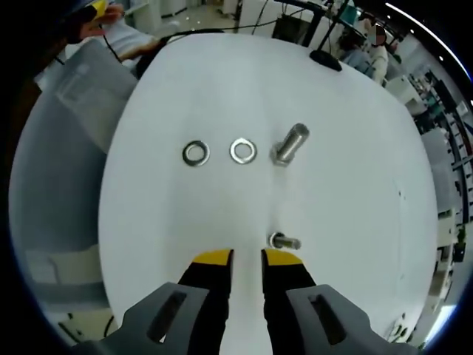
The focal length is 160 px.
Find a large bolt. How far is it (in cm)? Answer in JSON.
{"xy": [283, 151], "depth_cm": 17.8}
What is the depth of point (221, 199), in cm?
18.1
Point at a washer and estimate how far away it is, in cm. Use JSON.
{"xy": [242, 160], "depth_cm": 19.6}
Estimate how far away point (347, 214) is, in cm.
19.6
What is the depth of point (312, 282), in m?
0.065
